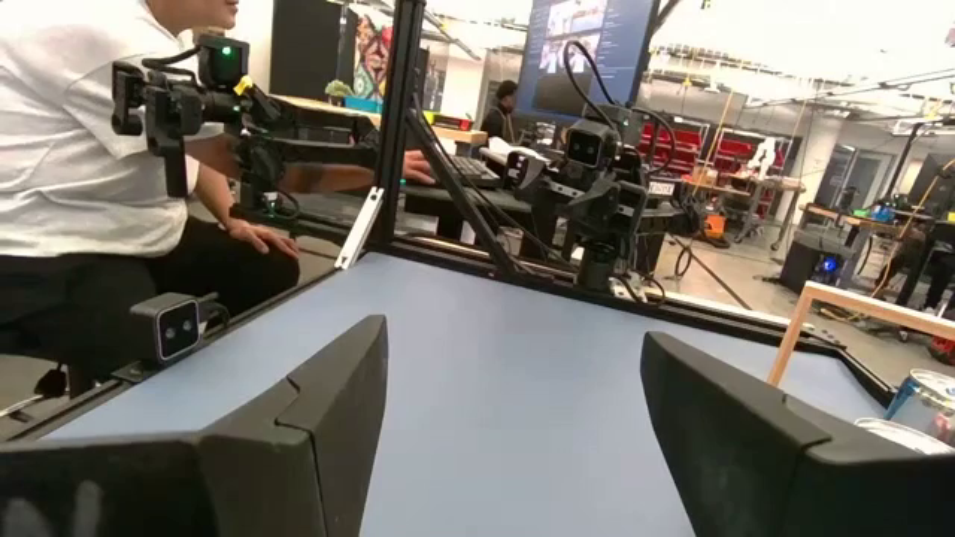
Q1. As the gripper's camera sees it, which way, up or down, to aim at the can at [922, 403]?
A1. Down, toward the can at [922, 403].

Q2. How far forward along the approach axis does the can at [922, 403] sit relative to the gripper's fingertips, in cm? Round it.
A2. Roughly 15 centimetres.

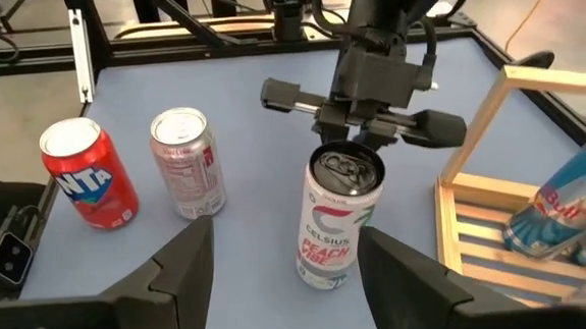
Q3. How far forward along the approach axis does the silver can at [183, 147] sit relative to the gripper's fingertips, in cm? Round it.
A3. Roughly 21 centimetres.

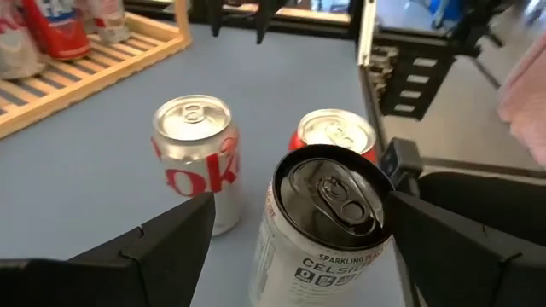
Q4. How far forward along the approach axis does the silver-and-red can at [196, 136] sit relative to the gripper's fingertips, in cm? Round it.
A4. Roughly 8 centimetres.

